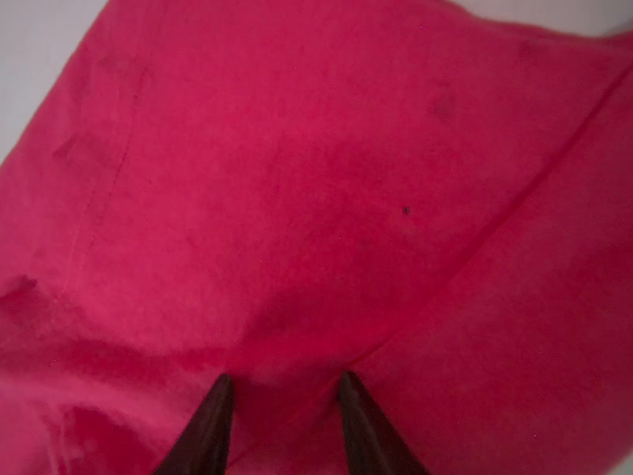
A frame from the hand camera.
How far is point (45, 166) from where the picture was taken? Roughly is fine. Write numbers in words.
ten centimetres
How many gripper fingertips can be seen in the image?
Two fingertips
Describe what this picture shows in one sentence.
A creased pinkish-red cloth lies on a pale surface, with two dark gripper fingertips reaching in from the bottom of the view.
Looking at this photo, what's the depth of the fabric at (283, 376)? Roughly is fine. Write numbers in words.
ten centimetres
How long would a straight line from point (345, 177) to the fabric at (283, 376) be? Roughly is fine. Write numbers in words.
seven centimetres
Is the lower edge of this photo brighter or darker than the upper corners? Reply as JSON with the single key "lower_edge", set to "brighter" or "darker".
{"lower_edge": "darker"}
